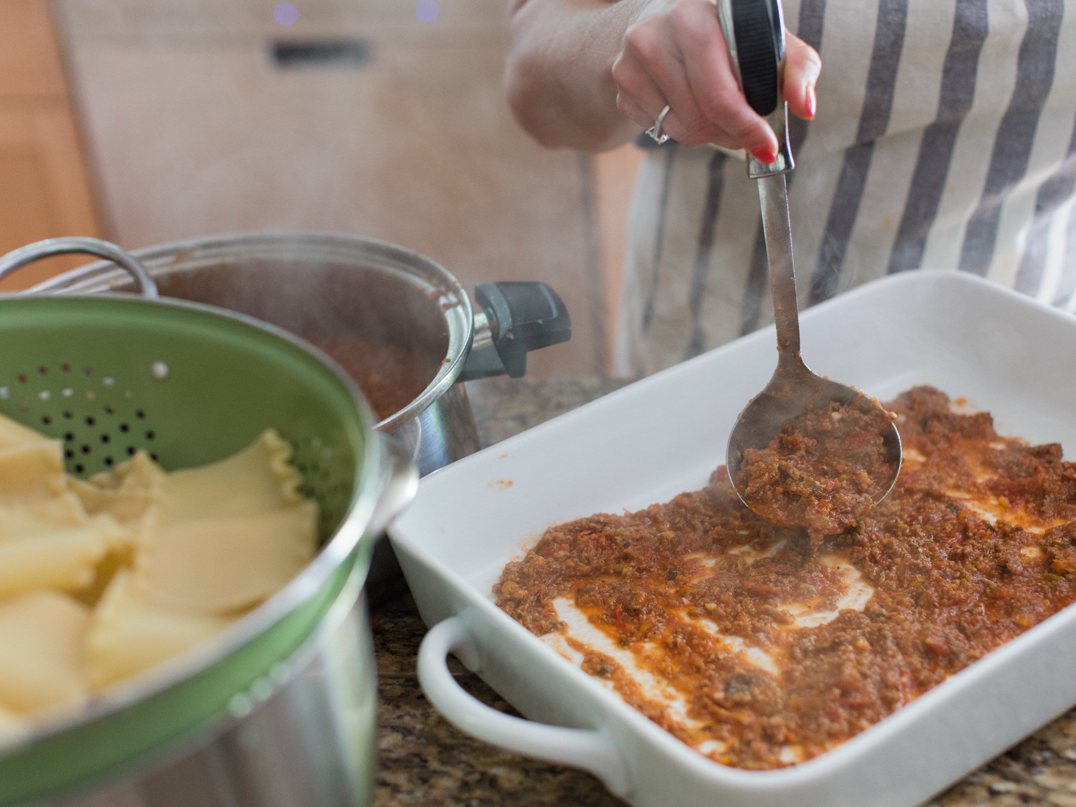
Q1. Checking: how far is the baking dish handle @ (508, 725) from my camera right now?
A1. 22.7 inches

